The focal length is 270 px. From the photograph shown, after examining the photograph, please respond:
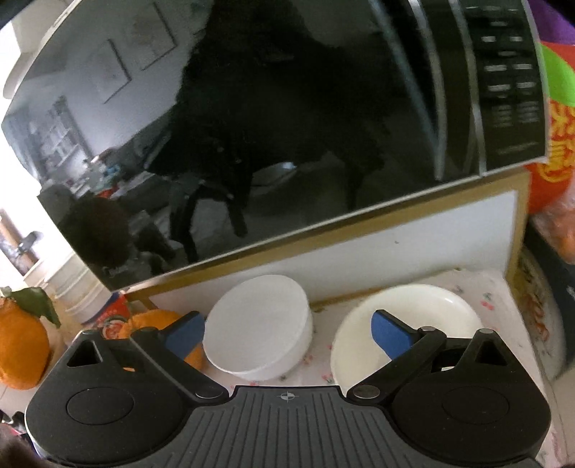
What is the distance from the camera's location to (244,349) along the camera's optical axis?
0.226m

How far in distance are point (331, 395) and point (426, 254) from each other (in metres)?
0.215

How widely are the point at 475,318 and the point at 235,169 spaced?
19.2 centimetres

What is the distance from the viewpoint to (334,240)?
0.235 m

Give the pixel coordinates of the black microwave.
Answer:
(287,126)

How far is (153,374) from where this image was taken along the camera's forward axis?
62 mm

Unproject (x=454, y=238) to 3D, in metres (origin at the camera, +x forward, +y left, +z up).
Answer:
(0.218, -0.155, 0.010)

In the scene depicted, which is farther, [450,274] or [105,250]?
[450,274]

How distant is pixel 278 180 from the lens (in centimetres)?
15.9

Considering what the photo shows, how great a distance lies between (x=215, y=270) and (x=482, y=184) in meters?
0.272

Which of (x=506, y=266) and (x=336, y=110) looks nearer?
(x=336, y=110)

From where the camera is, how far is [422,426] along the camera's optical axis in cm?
4.1

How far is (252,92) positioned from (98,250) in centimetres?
19.3

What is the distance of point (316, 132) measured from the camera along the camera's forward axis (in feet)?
0.458

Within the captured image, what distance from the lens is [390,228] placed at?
0.220m

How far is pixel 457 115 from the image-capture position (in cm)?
11.6

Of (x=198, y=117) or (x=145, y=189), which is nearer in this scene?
(x=198, y=117)

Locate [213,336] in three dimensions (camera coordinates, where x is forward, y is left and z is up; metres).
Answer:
(0.242, 0.072, -0.084)
